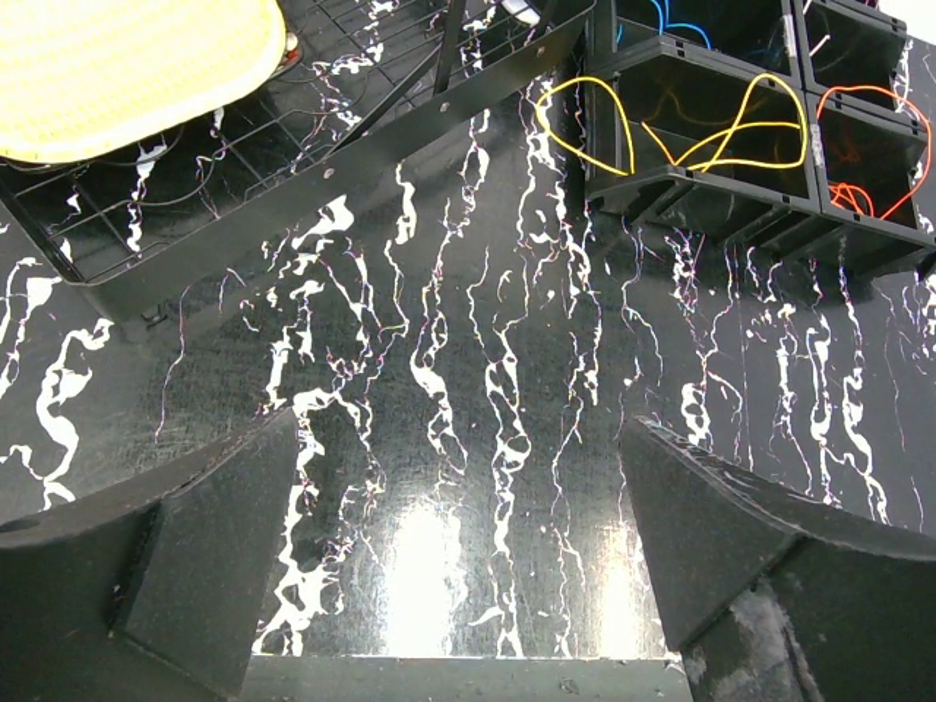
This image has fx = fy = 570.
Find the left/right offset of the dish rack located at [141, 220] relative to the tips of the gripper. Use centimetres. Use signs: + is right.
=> -21.4
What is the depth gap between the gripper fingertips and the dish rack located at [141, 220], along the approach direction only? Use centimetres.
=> 22.3
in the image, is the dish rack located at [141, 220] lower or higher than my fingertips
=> higher
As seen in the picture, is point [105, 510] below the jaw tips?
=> yes
